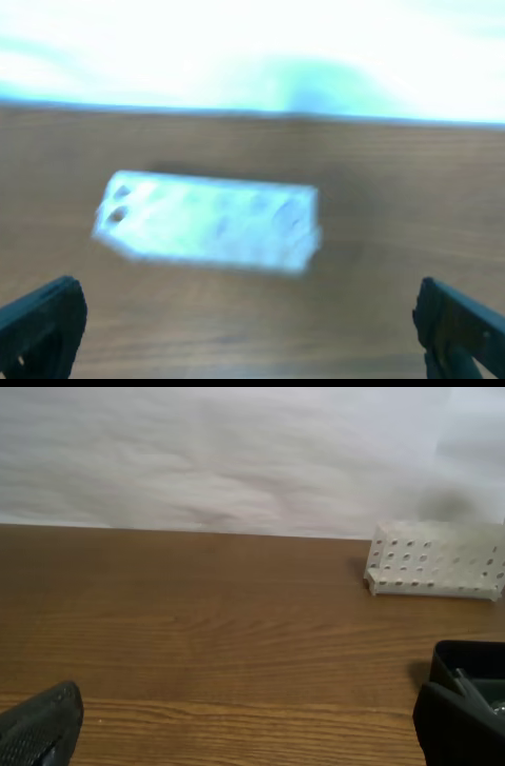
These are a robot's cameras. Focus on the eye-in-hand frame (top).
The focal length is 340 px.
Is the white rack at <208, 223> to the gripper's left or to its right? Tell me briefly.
Left, no doubt.
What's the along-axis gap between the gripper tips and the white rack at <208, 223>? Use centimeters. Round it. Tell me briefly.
15 cm or so.
